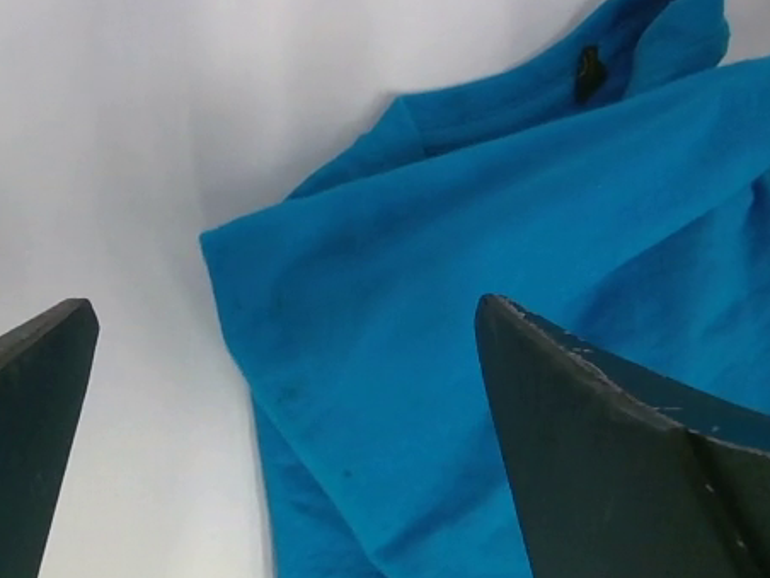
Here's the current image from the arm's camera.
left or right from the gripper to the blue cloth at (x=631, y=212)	right
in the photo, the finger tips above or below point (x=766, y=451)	above
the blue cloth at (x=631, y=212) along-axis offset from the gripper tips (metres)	0.050
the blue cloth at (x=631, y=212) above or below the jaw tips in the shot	above
